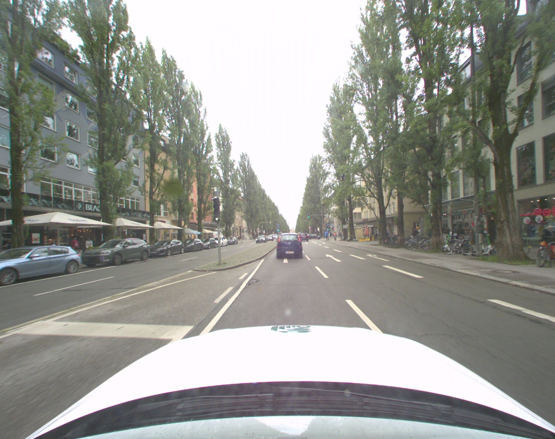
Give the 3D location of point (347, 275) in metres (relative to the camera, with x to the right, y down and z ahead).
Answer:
(2.58, 2.02, 8.74)

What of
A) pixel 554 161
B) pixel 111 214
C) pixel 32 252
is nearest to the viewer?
pixel 32 252

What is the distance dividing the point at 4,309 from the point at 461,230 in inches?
1119

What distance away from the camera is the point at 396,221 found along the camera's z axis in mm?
22833

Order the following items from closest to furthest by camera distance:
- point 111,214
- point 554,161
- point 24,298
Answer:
1. point 24,298
2. point 554,161
3. point 111,214

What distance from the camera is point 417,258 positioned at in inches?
518

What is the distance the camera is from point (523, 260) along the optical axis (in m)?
10.3

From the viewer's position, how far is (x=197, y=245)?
27.8 m

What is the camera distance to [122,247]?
16.1 meters

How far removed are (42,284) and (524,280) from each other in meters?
16.5

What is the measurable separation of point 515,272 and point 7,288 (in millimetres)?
17721

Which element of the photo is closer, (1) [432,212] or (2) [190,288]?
(2) [190,288]

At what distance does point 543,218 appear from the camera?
15.7 metres

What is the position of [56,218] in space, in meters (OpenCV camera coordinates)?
(-15.22, -0.03, 17.55)

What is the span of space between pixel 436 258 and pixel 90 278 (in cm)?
1669

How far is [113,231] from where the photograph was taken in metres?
22.5

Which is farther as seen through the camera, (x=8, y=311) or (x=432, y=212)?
(x=432, y=212)

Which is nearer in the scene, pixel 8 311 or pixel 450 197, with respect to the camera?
pixel 8 311

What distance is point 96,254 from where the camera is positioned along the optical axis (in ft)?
48.0

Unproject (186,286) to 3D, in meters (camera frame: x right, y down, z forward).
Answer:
(-2.70, 1.97, 7.32)

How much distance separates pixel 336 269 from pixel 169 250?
1634 centimetres

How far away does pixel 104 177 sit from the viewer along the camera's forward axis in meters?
22.3

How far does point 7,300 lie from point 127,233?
2930cm
